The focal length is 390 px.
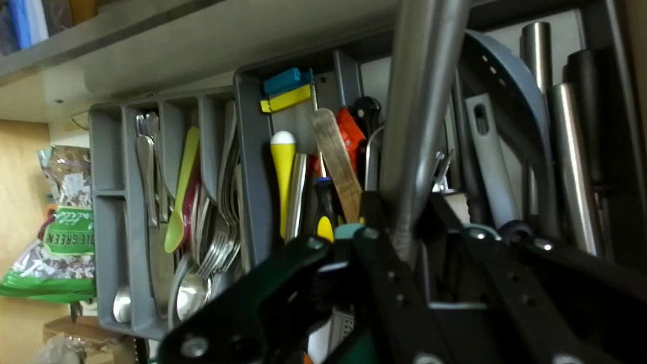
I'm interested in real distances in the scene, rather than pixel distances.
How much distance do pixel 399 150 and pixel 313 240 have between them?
4.9cm

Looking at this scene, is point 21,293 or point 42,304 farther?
point 42,304

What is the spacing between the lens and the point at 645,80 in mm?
261

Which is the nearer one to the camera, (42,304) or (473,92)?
(473,92)

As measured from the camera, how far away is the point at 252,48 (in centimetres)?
39.4

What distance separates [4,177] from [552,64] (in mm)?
721

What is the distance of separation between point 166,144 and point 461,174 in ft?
1.143

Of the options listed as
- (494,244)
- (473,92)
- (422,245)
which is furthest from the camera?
(473,92)

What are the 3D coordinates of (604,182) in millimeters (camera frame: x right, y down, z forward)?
(215, 0, 297)

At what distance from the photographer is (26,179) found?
2.013 ft

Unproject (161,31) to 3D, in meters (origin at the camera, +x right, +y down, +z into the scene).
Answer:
(-0.144, -0.133, 0.347)

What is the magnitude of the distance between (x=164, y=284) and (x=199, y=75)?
0.894 feet

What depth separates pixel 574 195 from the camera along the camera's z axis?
0.934 feet

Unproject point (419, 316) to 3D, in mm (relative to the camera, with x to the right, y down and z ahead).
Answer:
(21, 29, 83)

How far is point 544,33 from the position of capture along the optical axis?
1.031 ft

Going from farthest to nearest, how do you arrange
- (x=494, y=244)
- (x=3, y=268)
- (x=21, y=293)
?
(x=3, y=268) → (x=21, y=293) → (x=494, y=244)

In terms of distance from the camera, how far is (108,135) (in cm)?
54.8

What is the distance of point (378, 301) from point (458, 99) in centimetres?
28.6

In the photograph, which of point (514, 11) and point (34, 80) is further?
point (34, 80)

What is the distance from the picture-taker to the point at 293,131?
0.425 meters

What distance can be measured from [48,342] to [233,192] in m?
0.356

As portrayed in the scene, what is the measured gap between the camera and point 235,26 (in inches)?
13.53

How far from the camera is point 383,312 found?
0.085m
